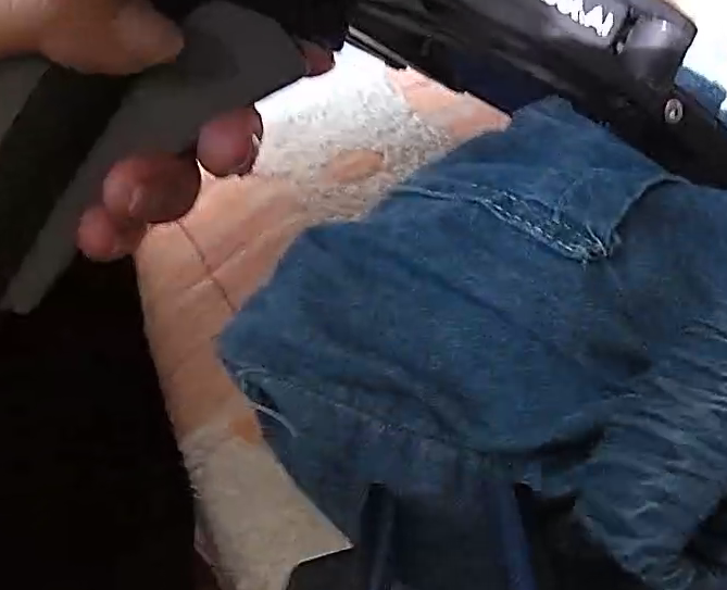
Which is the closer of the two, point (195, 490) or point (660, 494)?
point (660, 494)

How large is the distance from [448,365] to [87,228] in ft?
0.264

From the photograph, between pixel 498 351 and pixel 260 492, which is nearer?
pixel 498 351

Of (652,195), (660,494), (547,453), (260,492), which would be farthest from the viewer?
(260,492)

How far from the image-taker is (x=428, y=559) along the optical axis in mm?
120

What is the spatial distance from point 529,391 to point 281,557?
0.092 meters

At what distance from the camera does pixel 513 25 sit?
0.092 m

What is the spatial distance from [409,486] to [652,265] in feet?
0.218

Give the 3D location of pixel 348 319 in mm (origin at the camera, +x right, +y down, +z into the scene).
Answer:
(-3, 5, 139)

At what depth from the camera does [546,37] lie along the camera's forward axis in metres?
0.093

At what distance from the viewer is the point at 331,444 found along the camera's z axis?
12.9 centimetres

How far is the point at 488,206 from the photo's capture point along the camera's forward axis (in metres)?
0.146

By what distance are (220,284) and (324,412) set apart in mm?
120

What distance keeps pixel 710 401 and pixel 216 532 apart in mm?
150

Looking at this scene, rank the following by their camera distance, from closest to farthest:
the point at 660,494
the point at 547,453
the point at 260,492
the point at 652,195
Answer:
the point at 660,494, the point at 547,453, the point at 652,195, the point at 260,492

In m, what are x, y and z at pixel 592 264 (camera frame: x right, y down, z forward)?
(0.047, -0.007, 0.131)

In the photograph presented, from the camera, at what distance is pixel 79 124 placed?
4.75 inches

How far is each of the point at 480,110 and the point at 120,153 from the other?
0.174 meters

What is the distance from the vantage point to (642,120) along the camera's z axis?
101 millimetres

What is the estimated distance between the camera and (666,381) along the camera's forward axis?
10.2 cm

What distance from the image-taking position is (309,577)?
95 mm

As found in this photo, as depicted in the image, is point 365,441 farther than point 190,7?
Yes

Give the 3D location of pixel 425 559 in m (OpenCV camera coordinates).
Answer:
(0.011, 0.050, 0.120)
